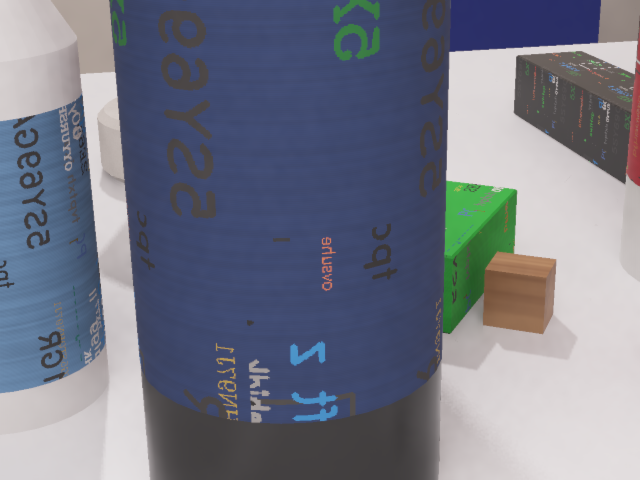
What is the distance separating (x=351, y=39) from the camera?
0.25m

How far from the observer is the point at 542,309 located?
419 mm

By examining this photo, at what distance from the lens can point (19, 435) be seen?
360 mm

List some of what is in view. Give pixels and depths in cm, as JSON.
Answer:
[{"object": "block", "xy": [519, 292], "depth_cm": 42.0}]

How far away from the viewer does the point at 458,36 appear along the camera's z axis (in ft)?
8.44

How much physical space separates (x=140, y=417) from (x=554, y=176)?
1.021 ft

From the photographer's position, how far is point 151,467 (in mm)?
324

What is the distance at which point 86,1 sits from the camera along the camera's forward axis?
123.32 inches

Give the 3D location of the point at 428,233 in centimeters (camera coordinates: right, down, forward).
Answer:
(2.8, -0.2, 28.9)

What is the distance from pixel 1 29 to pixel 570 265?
0.27m

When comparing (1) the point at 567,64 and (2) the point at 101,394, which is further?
(1) the point at 567,64

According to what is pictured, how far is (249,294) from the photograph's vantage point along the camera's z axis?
27.4cm

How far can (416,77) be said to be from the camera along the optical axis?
0.27 meters

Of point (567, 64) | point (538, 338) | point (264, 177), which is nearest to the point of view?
point (264, 177)

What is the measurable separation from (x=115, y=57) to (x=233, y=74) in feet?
0.14

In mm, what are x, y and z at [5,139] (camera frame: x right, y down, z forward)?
(-93, -30, 329)

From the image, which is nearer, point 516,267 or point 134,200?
point 134,200

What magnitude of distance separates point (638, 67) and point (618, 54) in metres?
0.46
